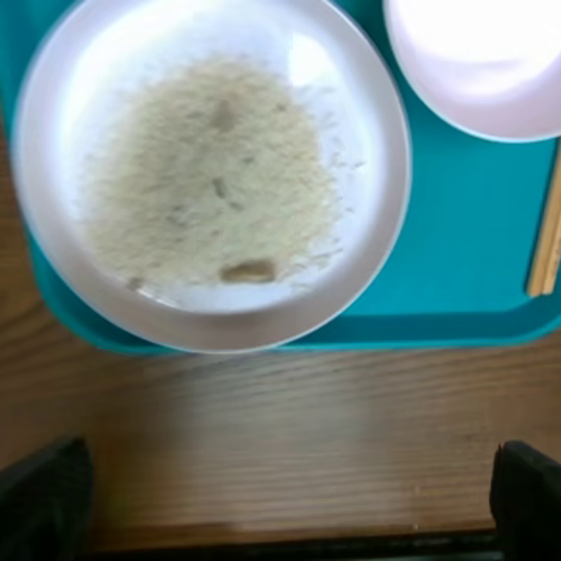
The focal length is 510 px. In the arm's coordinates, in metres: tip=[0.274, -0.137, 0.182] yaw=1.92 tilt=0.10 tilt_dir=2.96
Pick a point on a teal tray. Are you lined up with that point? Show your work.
Teal tray: at (465, 250)
Spot straight below the gripper: (275, 223)
Error right in the image ≈ 0.106 m
Error up in the image ≈ -0.018 m
Image right, in the arm's axes = (cos(yaw), sin(yaw)) = (cos(1.92), sin(1.92)) = (-0.342, 0.940)
Image up, in the arm's axes = (-sin(yaw), cos(yaw)) = (-0.940, -0.342)
Move = error right * image right + error up * image up = 0.106 * (-0.342, 0.940) + (-0.018) * (-0.940, -0.342) = (-0.019, 0.106) m
Target = tip + move = (0.274, -0.137) + (-0.019, 0.106) = (0.255, -0.031) m
Length of the move = sqrt((-0.019)^2 + 0.106^2) = 0.108 m
Lined up (within 0.02 m)? 0.108 >= 0.02, so no
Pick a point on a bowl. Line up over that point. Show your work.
Bowl: at (122, 44)
Spot straight below the gripper: (275, 223)
Error right in the image ≈ -0.068 m
Error up in the image ≈ 0.083 m
Image right, in the arm's axes = (cos(yaw), sin(yaw)) = (cos(1.92), sin(1.92)) = (-0.342, 0.940)
Image up, in the arm's axes = (-sin(yaw), cos(yaw)) = (-0.940, -0.342)
Move = error right * image right + error up * image up = -0.068 * (-0.342, 0.940) + 0.083 * (-0.940, -0.342) = (-0.055, -0.092) m
Target = tip + move = (0.274, -0.137) + (-0.055, -0.092) = (0.219, -0.229) m
Length of the move = sqrt((-0.055)^2 + (-0.092)^2) = 0.107 m
Lined up already (within 0.02 m)? 0.107 >= 0.02, so no
